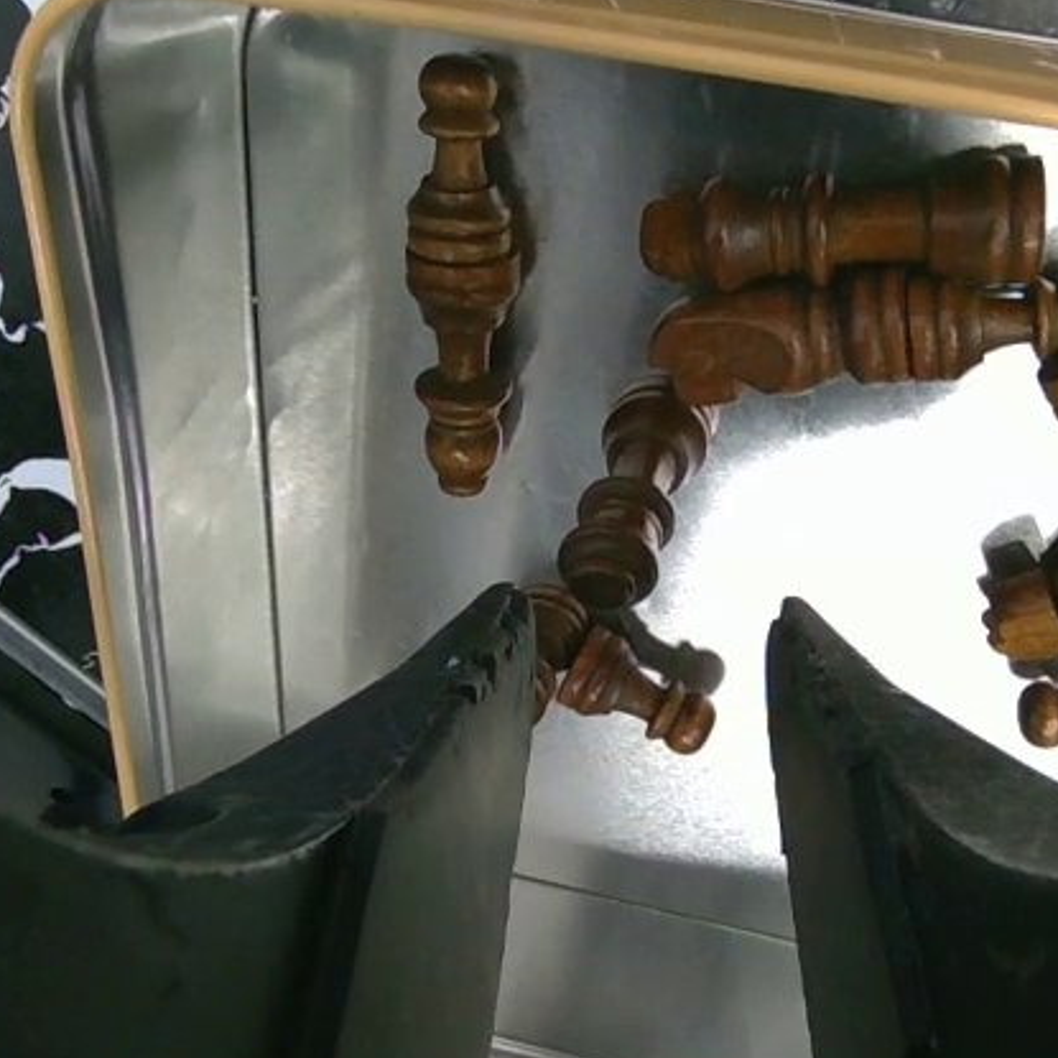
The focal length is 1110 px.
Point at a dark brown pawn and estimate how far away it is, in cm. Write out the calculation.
Pixel: (460, 253)
Edges: (447, 57), (480, 487)
Apparent span = √((480 - 447)² + (487 - 57)²) = 431 px
True span ≈ 6.7 cm
Distance from the camera = focal length · true span / apparent span = 1110 · 6.7 / 431 = 17.3 cm
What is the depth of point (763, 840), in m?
0.225
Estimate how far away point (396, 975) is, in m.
0.075
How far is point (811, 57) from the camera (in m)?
0.108
